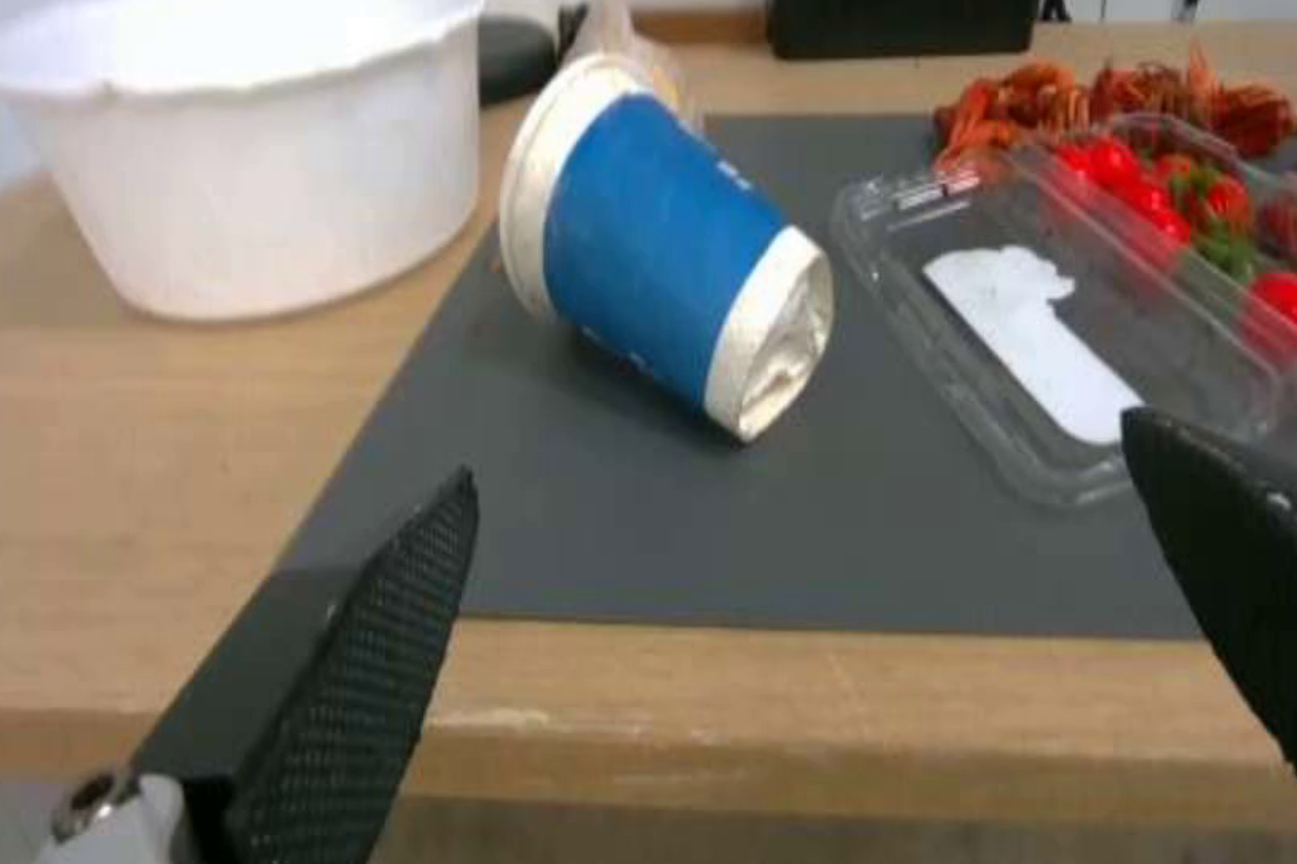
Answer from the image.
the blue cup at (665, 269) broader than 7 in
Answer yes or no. No.
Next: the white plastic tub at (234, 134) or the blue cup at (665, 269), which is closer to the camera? The blue cup.
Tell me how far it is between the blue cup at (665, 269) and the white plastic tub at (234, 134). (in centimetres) 19.2 cm.
